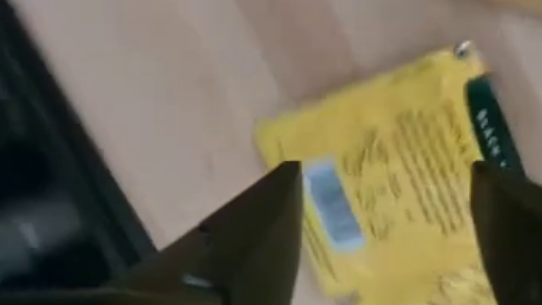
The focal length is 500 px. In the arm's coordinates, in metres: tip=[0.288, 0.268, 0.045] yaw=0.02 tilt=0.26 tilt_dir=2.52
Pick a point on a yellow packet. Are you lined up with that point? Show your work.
Yellow packet: pixel (387, 141)
Where the gripper would land: (411, 141)
Offset right in the image ≈ -0.007 m
Offset up in the image ≈ -0.001 m
Image right, in the arm's axes = (cos(yaw), sin(yaw)) = (cos(0.02), sin(0.02)) = (1.000, 0.020)
Image up, in the arm's axes = (-sin(yaw), cos(yaw)) = (-0.020, 1.000)
Move = offset right × image right + offset up × image up = -0.007 × (1.000, 0.020) + (-0.001) × (-0.020, 1.000) = (-0.007, -0.001) m
New position = tip + move = (0.288, 0.268) + (-0.007, -0.001) = (0.281, 0.267) m
Length of the move = √((-0.007)² + (-0.001)²) = 0.007 m
Lined up (within 0.02 m)? 0.007 < 0.02, so yes
